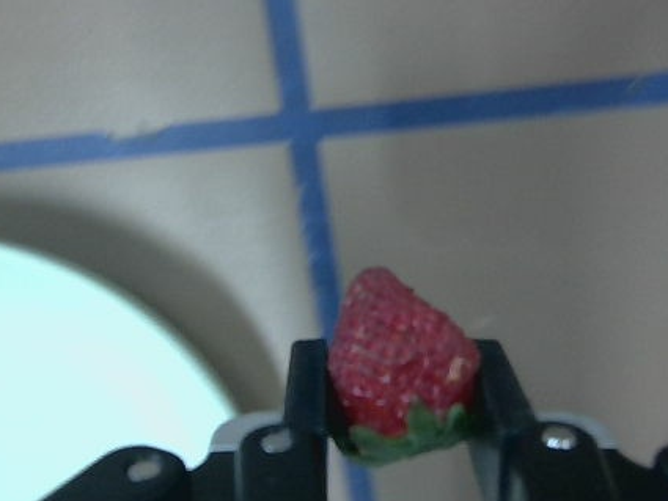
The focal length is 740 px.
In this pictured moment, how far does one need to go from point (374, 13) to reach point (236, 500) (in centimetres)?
14.8

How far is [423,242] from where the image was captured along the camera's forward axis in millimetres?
230

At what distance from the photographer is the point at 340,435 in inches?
5.31

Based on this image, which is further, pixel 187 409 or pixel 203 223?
pixel 187 409

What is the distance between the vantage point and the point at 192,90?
0.723 feet

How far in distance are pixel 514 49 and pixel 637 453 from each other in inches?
5.52

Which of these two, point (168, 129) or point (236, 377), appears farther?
point (236, 377)

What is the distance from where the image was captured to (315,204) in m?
0.229

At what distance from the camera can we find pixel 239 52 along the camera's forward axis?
0.215 metres

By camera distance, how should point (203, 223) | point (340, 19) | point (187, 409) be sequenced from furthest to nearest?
point (187, 409), point (203, 223), point (340, 19)

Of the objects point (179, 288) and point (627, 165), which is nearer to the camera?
point (627, 165)

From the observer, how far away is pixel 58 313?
0.248 metres

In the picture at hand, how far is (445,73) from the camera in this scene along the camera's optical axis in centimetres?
21.1

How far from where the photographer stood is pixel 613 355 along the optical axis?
23.6 cm

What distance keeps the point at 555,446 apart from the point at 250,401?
0.513 feet

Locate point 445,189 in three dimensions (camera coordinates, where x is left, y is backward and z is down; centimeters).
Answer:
(-3.4, -22.3, -1.9)

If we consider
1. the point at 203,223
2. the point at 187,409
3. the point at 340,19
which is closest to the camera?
the point at 340,19

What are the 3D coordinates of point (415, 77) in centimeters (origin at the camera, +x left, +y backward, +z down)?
(-2.4, -21.3, -5.1)

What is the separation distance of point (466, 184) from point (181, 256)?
0.094 m

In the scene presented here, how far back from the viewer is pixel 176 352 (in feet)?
0.817

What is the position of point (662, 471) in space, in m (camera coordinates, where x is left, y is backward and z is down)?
(-0.048, -0.107, 0.032)

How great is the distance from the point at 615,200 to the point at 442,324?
107 mm

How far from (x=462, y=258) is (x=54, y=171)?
132 mm
